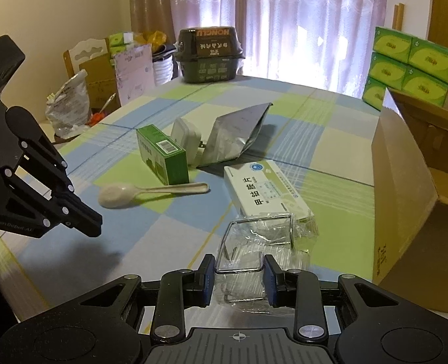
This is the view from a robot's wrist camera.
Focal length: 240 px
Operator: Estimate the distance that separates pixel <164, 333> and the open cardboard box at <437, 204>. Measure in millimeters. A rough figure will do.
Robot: Roughly 174 mm.
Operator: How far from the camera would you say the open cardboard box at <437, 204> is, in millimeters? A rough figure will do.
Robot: Roughly 119 mm.
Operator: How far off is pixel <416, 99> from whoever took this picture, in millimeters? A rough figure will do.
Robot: Roughly 326 mm.
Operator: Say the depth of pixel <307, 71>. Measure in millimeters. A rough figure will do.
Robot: Roughly 1436 mm.
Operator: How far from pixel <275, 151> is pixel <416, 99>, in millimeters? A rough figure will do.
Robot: Roughly 288 mm.
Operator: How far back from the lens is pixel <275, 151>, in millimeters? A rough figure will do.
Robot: Roughly 408 mm.
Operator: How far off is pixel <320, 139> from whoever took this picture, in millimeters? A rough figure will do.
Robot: Roughly 442 mm.
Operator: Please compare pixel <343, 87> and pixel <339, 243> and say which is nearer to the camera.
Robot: Pixel <339, 243>.
